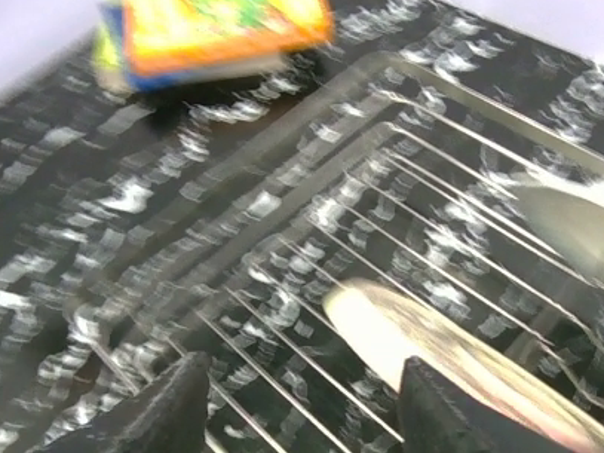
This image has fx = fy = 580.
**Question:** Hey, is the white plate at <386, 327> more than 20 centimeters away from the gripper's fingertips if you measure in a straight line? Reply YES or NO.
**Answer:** NO

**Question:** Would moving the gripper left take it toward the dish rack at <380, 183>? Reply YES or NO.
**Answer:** NO

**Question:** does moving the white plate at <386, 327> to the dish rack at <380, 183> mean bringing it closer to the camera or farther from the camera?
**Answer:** Farther

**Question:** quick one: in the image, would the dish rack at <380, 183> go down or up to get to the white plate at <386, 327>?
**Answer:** Down

